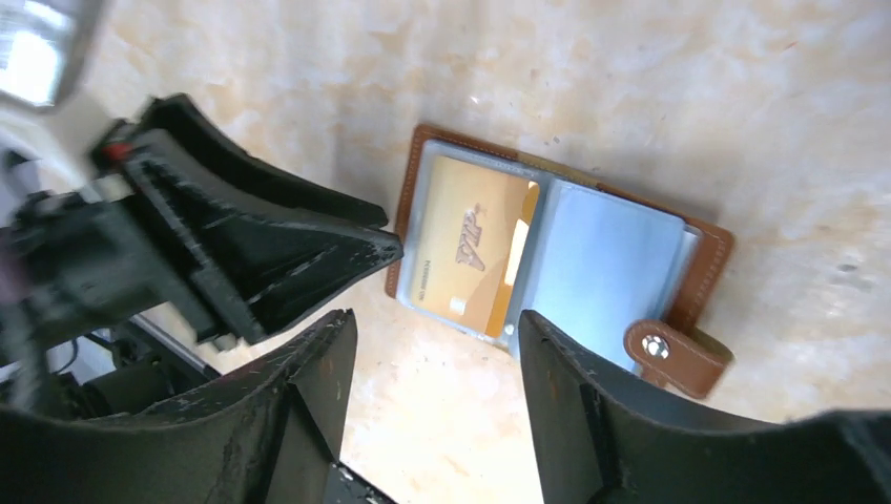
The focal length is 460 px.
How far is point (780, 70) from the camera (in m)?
0.16
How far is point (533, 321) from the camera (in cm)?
12.8
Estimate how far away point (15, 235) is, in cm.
17.4
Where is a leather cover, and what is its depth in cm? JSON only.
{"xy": [706, 357], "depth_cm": 16.7}
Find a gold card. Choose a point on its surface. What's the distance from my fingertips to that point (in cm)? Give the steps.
Where the fingertips would meet: pixel (433, 318), depth ≈ 14.9 cm
Gold card: pixel (480, 200), depth ≈ 22.1 cm
Ahead = object depth − fingertip depth = 22.1 − 14.9 = 7.2 cm
Right of the fingertips ≈ 2.1 cm
Down from the fingertips ≈ -4.7 cm
Straight-line distance = √(ahead² + right² + down²) = √(7.2² + 2.1² + (-4.7)²) = 8.9 cm
